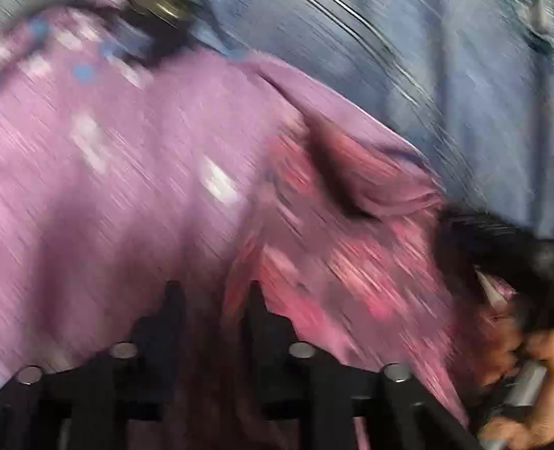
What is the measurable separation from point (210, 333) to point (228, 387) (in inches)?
0.96

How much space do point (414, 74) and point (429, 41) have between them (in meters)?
0.038

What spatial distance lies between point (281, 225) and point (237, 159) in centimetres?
4.9

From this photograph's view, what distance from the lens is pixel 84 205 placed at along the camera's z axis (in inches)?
4.49

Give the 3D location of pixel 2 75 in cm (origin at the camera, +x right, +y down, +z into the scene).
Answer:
(-14.0, -8.0, 10.5)

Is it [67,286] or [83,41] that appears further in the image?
[83,41]

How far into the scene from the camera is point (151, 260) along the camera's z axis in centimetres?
12.3

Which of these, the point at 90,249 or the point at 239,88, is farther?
the point at 239,88

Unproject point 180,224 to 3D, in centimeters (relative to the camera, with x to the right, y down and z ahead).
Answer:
(-4.4, 0.0, 14.0)

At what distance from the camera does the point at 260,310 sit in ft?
0.341

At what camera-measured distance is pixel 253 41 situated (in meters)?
0.247

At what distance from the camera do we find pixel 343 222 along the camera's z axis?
20.8 centimetres

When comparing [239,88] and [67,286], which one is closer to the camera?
[67,286]

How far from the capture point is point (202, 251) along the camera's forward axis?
14.1 cm

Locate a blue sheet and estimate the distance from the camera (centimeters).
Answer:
(382,1), 21.9 centimeters

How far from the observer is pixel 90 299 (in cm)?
10.1

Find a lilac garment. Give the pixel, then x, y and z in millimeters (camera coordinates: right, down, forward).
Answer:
(48, 181), at (-94, -18, 106)

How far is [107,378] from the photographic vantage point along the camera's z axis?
2.48 inches

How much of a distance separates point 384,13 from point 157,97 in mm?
212
